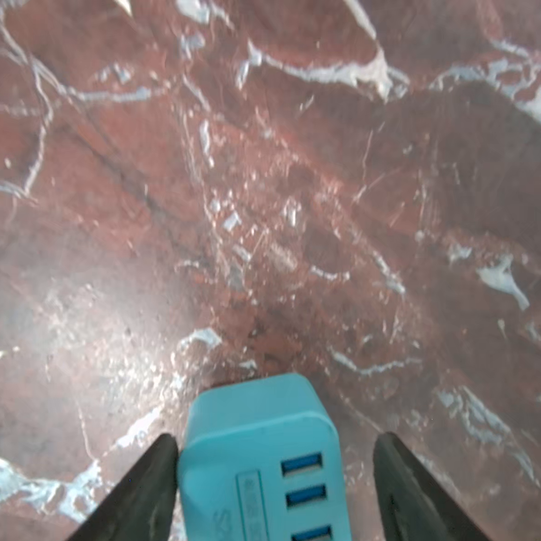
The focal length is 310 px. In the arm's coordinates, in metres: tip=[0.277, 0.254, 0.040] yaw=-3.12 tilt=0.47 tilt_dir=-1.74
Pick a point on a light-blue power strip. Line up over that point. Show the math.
Light-blue power strip: pixel (248, 488)
Spot straight below the gripper: (271, 407)
Error right in the image ≈ -0.009 m
Error up in the image ≈ -0.006 m
Image right, in the arm's axes = (cos(yaw), sin(yaw)) = (cos(-3.12), sin(-3.12)) = (-1.000, -0.022)
Image up, in the arm's axes = (-sin(yaw), cos(yaw)) = (0.022, -1.000)
Move = error right × image right + error up × image up = -0.009 × (-1.000, -0.022) + (-0.006) × (0.022, -1.000) = (0.009, 0.006) m
New position = tip + move = (0.277, 0.254) + (0.009, 0.006) = (0.286, 0.260) m
Distance to move = √(0.009² + 0.006²) = 0.011 m
Lined up before moving (within 0.02 m)? 0.011 < 0.02, so yes
